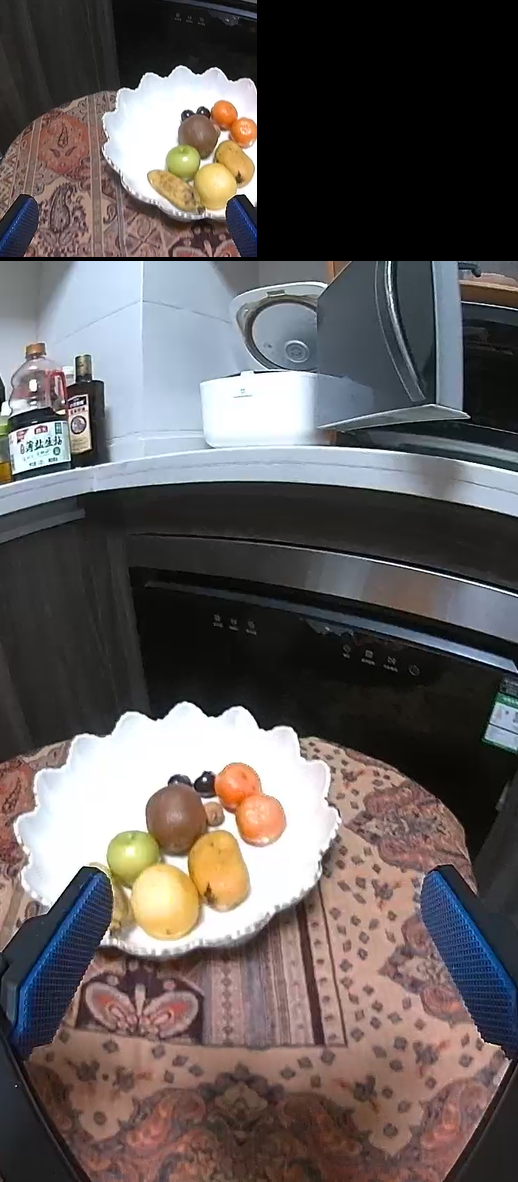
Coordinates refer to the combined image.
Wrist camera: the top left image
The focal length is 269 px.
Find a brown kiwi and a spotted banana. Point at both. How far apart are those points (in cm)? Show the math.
Brown kiwi: pixel (197, 134), depth ≈ 37.7 cm
Spotted banana: pixel (174, 187), depth ≈ 32.3 cm
Offset across the image ≈ 7.6 cm
Depth offset = 37.7 - 32.3 = 5.4 cm
Distance = √(offset across the image² + depth offset²) = √(7.6² + 5.4²) = 9.3 cm
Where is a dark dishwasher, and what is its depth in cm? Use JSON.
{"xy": [240, 38], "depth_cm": 51.4}
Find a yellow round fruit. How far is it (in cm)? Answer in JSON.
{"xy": [214, 185], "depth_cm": 30.9}
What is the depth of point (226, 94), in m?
0.448
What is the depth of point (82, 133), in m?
0.463
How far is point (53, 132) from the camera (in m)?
0.469
